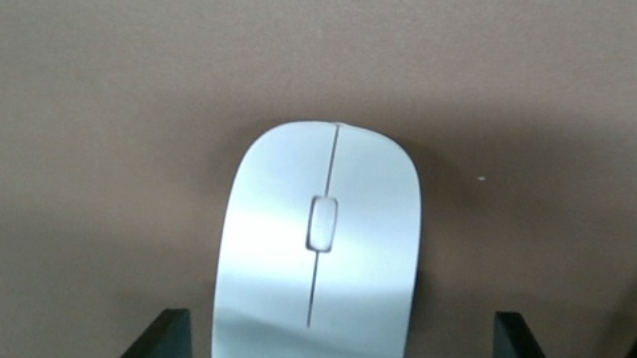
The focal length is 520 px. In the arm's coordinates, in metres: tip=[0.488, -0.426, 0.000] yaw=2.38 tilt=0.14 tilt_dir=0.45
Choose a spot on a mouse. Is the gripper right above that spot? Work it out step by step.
Mouse: at (316, 277)
Spot straight below the gripper: (343, 323)
Gap right in the picture ≈ -0.005 m
Gap up in the picture ≈ 0.023 m
Picture right, in the arm's axes = (cos(yaw), sin(yaw)) = (cos(2.38), sin(2.38)) = (-0.724, 0.690)
Picture up, in the arm's axes = (-sin(yaw), cos(yaw)) = (-0.690, -0.724)
Move = gap right × picture right + gap up × picture up = -0.005 × (-0.724, 0.690) + 0.023 × (-0.690, -0.724) = (-0.012, -0.020) m
Target = tip + move = (0.488, -0.426) + (-0.012, -0.020) = (0.476, -0.446) m
Distance to move = √((-0.012)² + (-0.020)²) = 0.023 m
Lined up (within 0.02 m)? 0.023 ≥ 0.02, so no
